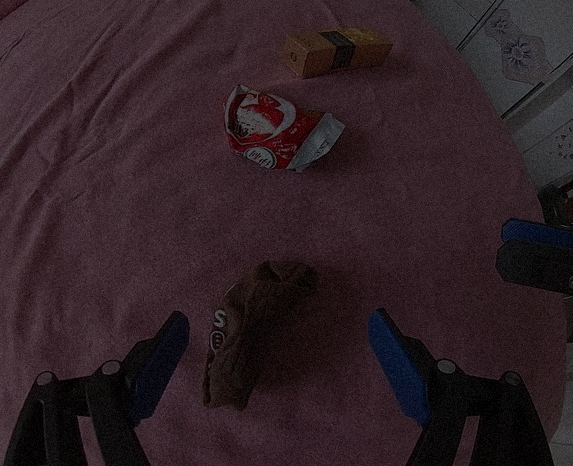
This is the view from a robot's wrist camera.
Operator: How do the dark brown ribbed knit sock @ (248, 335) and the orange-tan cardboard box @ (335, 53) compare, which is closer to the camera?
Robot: It looks like the dark brown ribbed knit sock is nearer.
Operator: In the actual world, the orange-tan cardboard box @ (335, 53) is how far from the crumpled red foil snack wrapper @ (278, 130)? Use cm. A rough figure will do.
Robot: Estimated: 12 cm.
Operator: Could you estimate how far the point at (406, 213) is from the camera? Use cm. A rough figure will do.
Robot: Estimated at 20 cm.
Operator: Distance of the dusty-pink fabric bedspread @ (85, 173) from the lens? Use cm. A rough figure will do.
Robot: The dusty-pink fabric bedspread @ (85, 173) sits about 16 cm away.
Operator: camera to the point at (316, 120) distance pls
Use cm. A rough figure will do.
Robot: 18 cm, roughly.
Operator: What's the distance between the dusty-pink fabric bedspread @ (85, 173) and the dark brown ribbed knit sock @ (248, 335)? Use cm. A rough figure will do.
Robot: About 18 cm.
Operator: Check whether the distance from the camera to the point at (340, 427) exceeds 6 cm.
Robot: yes
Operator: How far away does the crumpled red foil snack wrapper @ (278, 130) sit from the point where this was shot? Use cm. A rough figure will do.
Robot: The camera is 17 cm from the crumpled red foil snack wrapper @ (278, 130).
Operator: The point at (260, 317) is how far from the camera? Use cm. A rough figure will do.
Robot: That's 13 cm.
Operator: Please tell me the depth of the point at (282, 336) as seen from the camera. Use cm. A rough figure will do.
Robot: Looks like 16 cm.
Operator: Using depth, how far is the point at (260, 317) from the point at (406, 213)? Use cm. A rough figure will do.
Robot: It comes to 15 cm.
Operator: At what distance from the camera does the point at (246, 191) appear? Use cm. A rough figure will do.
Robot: Roughly 18 cm from the viewpoint.
